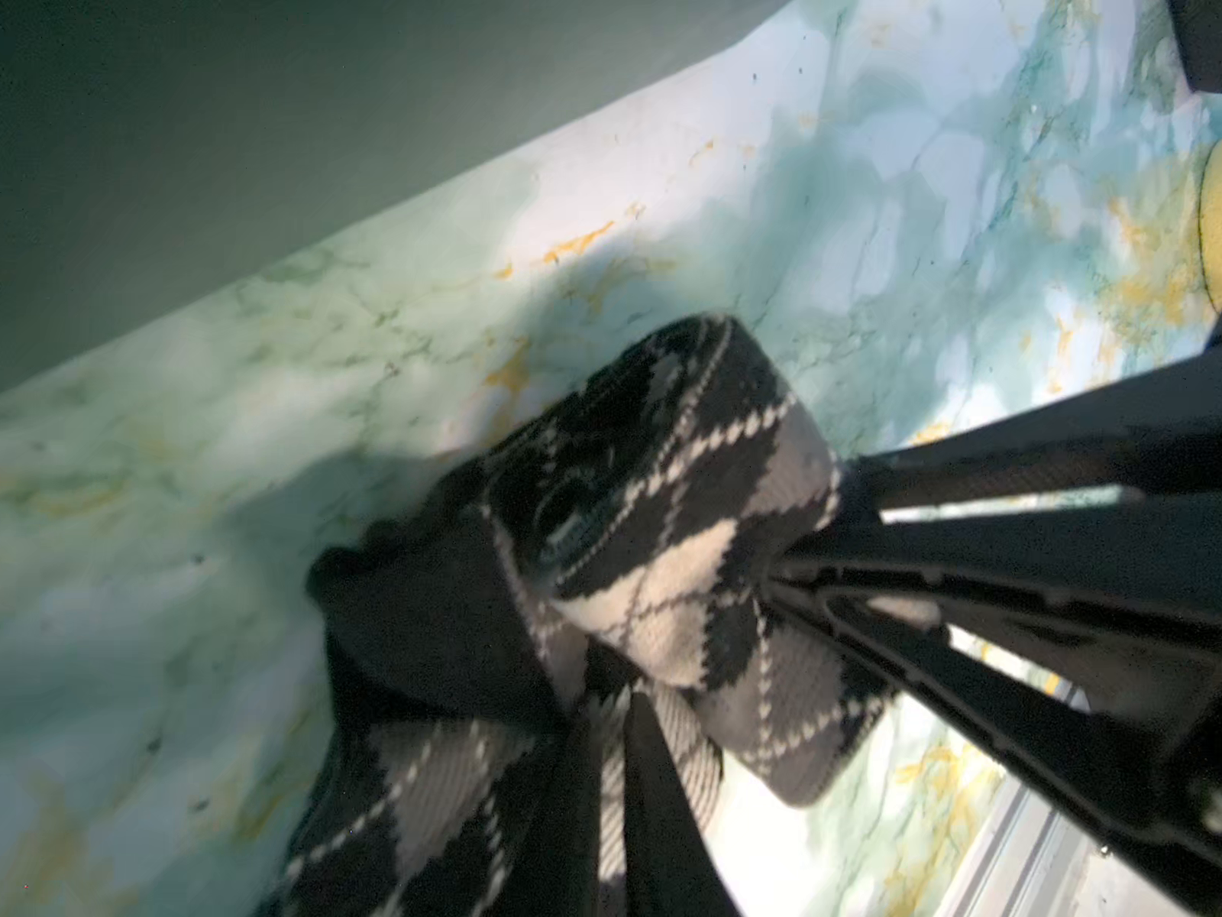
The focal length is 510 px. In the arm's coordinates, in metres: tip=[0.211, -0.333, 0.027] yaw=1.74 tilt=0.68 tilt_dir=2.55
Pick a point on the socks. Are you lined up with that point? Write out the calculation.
Socks: at (685, 508)
Going straight down, the gripper lands at: (565, 684)
Offset right in the picture ≈ 0.005 m
Offset up in the picture ≈ 0.039 m
Picture right, in the arm's axes = (cos(yaw), sin(yaw)) = (cos(1.74), sin(1.74)) = (-0.168, 0.986)
Picture up, in the arm's axes = (-sin(yaw), cos(yaw)) = (-0.986, -0.168)
Move = offset right × picture right + offset up × picture up = 0.005 × (-0.168, 0.986) + 0.039 × (-0.986, -0.168) = (-0.039, -0.002) m
Target = tip + move = (0.211, -0.333) + (-0.039, -0.002) = (0.172, -0.335) m
Length of the move = √((-0.039)² + (-0.002)²) = 0.039 m
Lined up (within 0.02 m)? 0.039 ≥ 0.02, so no
